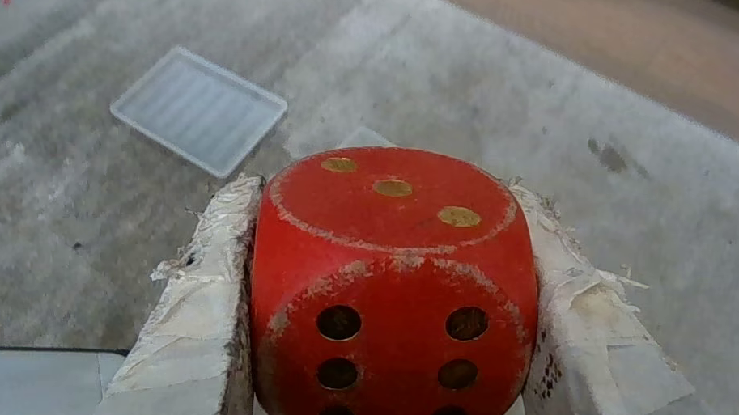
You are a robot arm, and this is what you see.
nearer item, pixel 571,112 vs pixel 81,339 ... pixel 81,339
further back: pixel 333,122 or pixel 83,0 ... pixel 83,0
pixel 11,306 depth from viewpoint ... 28.5 in
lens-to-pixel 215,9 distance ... 40.8 in
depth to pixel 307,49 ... 38.6 in
